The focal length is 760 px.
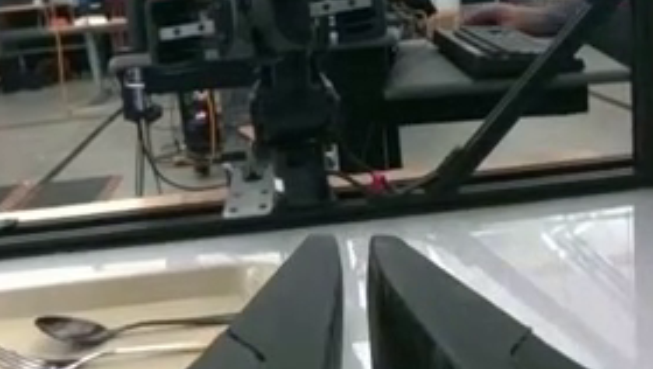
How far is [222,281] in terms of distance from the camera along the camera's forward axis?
667 mm

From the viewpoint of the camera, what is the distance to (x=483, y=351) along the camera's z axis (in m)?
0.07

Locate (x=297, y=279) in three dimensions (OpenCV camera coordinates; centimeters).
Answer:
(-0.4, 1.1, 9.0)

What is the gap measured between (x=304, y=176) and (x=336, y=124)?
0.213 feet

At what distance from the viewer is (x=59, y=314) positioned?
64.0 cm

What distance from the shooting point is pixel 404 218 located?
2.574ft

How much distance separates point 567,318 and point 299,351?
0.52 meters

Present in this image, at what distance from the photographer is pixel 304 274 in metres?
0.09

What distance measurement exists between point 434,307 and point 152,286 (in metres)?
0.60

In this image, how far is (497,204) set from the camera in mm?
798

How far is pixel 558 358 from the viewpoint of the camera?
71 millimetres

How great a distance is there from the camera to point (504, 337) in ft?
0.25

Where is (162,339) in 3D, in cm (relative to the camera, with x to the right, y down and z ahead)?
(-12.6, 11.7, 57.8)

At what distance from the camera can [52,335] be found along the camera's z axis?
0.59 m

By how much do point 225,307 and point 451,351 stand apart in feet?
1.91

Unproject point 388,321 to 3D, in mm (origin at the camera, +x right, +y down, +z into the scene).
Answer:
(7, 15, 87)
